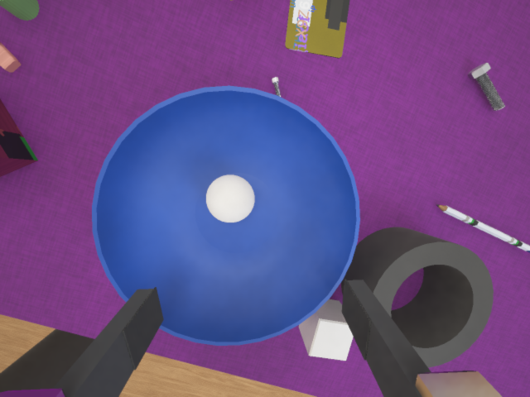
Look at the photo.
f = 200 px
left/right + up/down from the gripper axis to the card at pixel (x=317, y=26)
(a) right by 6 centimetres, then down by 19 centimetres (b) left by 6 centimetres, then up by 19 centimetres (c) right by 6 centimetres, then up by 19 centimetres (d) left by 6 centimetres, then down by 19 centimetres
c
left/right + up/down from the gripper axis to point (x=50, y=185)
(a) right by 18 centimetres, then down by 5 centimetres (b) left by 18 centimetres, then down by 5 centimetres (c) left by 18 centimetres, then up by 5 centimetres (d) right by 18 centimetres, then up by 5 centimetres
c
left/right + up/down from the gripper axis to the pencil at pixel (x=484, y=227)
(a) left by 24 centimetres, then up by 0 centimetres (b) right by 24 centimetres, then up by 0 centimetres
b
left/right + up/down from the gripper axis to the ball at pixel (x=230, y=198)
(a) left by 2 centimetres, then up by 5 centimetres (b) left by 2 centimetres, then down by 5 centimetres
a
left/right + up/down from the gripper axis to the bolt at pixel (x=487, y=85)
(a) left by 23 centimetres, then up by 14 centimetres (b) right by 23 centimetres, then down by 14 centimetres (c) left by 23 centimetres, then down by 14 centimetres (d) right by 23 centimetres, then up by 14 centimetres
d
